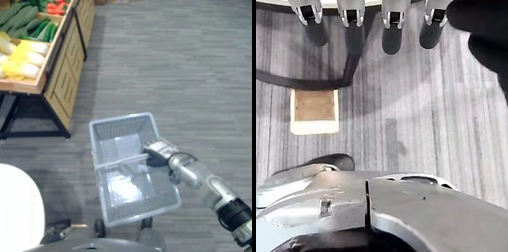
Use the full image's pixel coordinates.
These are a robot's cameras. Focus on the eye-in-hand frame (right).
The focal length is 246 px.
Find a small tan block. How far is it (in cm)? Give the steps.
Location: (313, 111)
Endpoints: (290, 112), (338, 112)
Apparent span = 338 − 290 = 48 px
Physical span ≈ 11.1 cm
Distance from the camera = focal length × physical span ÷ apparent span = 246 × 11.1 ÷ 48 = 56.9 cm
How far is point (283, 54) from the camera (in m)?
0.593
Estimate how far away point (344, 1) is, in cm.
15.0
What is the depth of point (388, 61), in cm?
63.8
